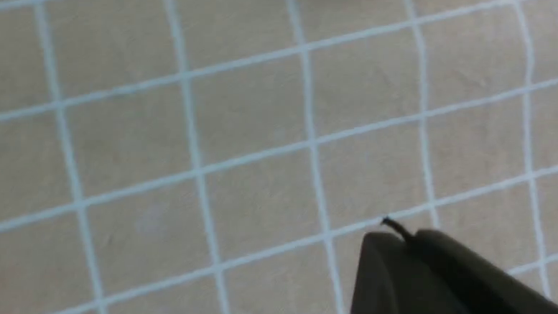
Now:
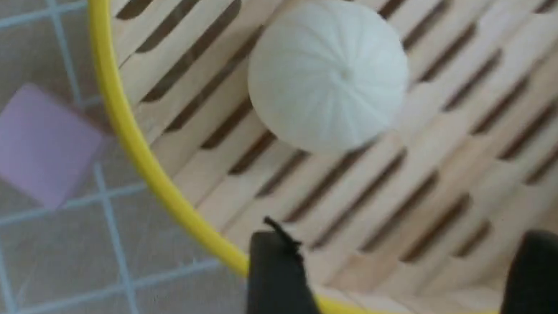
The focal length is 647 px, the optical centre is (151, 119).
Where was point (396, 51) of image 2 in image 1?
out of view
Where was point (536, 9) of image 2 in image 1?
out of view
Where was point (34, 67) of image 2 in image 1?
out of view
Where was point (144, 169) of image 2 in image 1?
out of view
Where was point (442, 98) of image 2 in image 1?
out of view
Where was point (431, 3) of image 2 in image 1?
out of view
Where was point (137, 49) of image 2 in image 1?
out of view
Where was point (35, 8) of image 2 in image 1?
out of view
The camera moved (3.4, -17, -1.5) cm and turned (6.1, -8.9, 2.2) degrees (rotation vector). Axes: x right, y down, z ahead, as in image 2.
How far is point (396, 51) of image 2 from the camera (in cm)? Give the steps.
Match in image 1: out of view, so can't triangulate
Depth ≈ 21.2 cm
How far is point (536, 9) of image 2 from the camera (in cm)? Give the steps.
Match in image 1: out of view, so can't triangulate
Depth ≈ 24.4 cm
